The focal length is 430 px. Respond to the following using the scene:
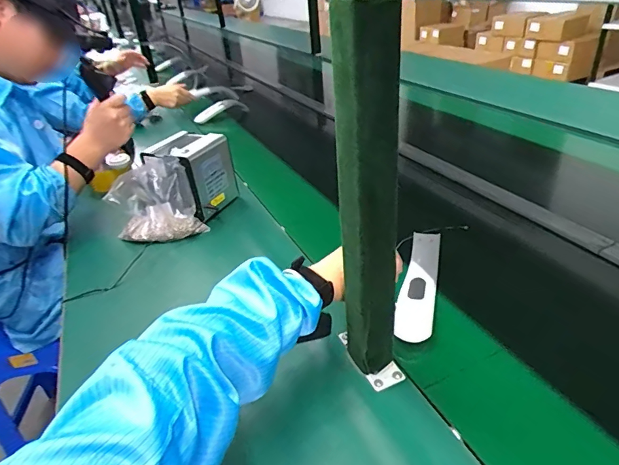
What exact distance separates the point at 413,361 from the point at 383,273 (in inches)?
5.90

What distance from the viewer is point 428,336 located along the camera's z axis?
21.70 inches

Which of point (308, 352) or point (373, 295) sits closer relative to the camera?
point (373, 295)

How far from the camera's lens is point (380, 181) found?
39.1 centimetres

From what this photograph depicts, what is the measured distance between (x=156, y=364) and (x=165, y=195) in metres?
0.52

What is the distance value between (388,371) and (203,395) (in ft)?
0.80

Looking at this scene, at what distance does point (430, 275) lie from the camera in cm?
64.5

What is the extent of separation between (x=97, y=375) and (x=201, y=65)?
213.3 centimetres

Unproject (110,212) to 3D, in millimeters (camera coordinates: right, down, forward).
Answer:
(-419, -42, 898)

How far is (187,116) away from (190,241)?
92.4 cm

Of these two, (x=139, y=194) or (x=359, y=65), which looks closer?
(x=359, y=65)

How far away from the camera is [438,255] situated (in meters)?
0.66

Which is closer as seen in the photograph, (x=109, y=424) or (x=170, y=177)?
(x=109, y=424)

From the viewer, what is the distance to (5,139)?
75.4 cm

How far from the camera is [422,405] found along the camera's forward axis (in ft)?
1.57

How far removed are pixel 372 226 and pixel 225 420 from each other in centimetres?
21.8

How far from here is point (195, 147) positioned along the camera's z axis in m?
0.84

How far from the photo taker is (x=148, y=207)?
833 mm

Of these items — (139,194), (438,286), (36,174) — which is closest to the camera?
(438,286)

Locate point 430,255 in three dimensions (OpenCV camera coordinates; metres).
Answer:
(0.188, 0.035, 0.661)

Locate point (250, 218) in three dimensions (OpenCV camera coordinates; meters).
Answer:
(-0.115, -0.028, 0.836)

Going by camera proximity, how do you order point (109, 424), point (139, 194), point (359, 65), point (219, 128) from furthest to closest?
point (219, 128), point (139, 194), point (359, 65), point (109, 424)

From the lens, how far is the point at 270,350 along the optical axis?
404 millimetres
